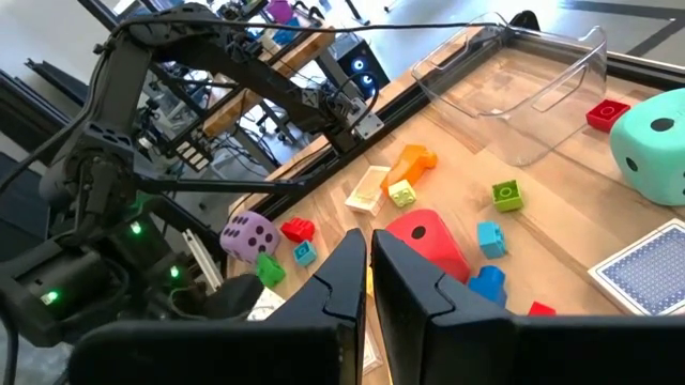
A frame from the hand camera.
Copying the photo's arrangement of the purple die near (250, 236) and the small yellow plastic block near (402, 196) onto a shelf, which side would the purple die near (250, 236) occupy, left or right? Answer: Left.
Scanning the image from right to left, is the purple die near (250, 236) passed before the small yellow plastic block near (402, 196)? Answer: No.
